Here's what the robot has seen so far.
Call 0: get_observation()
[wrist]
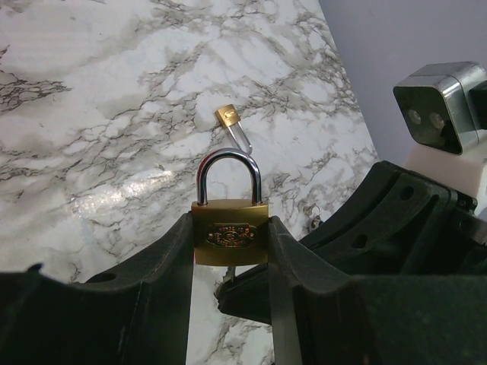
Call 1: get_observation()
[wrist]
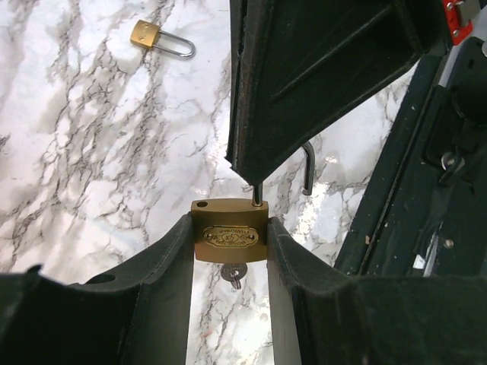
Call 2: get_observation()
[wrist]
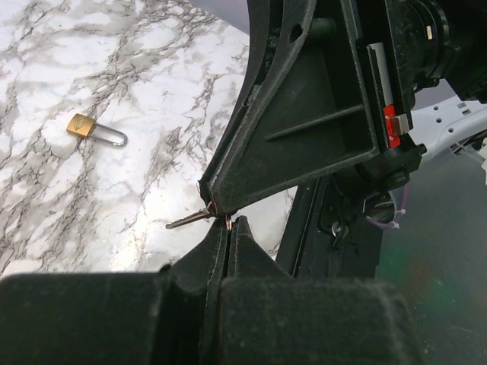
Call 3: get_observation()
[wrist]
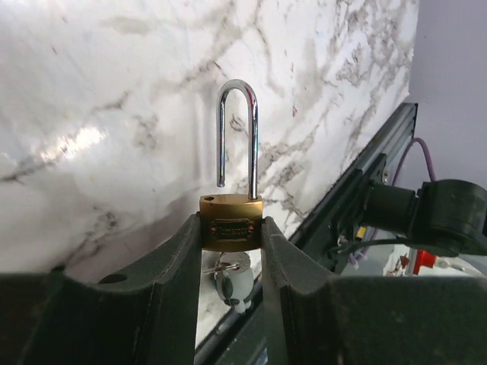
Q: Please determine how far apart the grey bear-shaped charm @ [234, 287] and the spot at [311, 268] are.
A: 10.2 centimetres
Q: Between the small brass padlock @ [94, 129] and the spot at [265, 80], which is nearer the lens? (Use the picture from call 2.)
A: The spot at [265, 80]
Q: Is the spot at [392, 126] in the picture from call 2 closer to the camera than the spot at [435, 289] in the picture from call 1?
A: No
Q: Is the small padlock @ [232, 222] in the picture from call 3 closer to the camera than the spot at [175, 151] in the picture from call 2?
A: Yes
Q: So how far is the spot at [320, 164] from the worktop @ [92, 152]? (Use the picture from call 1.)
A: 25.5 centimetres
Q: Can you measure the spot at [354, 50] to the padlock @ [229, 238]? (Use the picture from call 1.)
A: 9.5 centimetres
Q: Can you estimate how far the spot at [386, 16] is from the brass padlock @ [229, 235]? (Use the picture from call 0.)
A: 65.7 centimetres
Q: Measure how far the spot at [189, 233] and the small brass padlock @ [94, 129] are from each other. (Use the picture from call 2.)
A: 19.3 centimetres
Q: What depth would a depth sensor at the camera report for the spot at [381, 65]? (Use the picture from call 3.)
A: 37.8 centimetres
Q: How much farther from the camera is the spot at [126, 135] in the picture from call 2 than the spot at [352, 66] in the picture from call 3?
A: 11.1 centimetres
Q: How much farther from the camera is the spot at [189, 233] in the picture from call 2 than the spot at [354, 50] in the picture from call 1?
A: 27.7 centimetres
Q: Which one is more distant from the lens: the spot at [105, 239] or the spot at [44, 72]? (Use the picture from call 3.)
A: The spot at [105, 239]
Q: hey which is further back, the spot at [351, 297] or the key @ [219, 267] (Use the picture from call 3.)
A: The key @ [219, 267]
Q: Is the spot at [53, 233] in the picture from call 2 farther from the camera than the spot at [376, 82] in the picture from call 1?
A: Yes
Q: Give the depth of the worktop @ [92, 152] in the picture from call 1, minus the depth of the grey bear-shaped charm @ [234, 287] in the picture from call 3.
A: 14.7 centimetres
